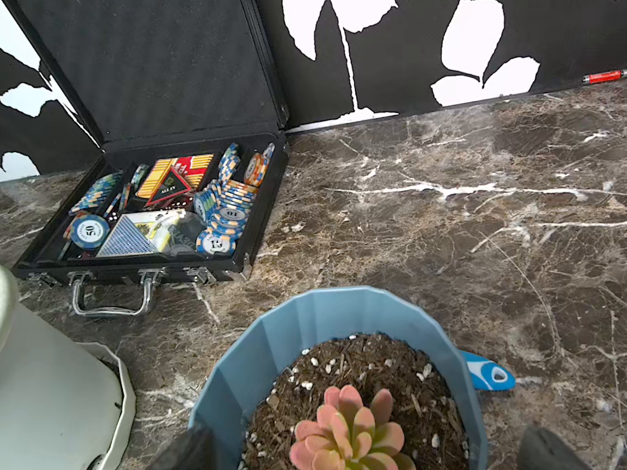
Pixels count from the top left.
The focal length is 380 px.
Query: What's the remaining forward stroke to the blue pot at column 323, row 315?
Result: Approx. 115 millimeters.
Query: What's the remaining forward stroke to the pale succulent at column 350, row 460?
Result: Approx. 50 millimeters.
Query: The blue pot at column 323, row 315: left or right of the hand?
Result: Left.
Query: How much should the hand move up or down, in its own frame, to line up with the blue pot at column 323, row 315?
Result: Down 54 millimeters.
